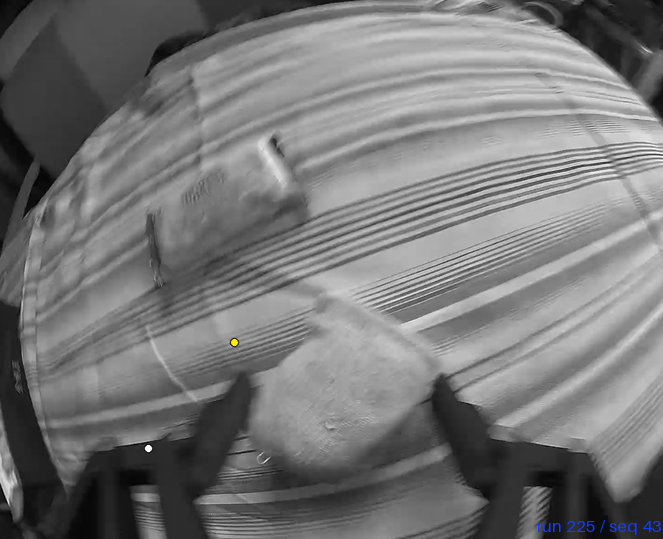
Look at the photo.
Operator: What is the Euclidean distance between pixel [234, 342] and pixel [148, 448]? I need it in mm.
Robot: ~86 mm
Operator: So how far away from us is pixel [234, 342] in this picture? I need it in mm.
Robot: Approximately 143 mm.
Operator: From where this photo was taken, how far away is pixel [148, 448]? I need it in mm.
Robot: It's roughly 58 mm from the lens.
